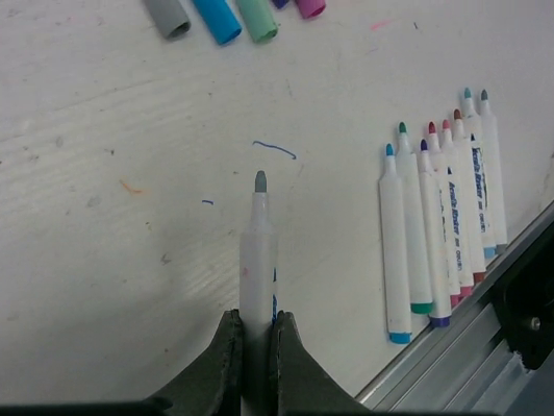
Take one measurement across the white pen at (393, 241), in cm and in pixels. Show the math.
Actual size ~ 11.3 cm
Edges: (387, 144), (400, 343)
Size in the image = sqrt((400 - 387)**2 + (343 - 144)**2) = 199 px
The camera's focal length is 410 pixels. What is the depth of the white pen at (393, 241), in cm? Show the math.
Depth = focal length * actual size / size in the image = 410 * 11.3 / 199 = 23.3 cm
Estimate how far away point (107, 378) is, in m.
0.158
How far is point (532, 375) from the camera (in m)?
0.295
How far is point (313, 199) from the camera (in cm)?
20.9
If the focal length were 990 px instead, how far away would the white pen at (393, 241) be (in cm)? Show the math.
Depth = focal length * actual size / size in the image = 990 * 11.3 / 199 = 56.2 cm
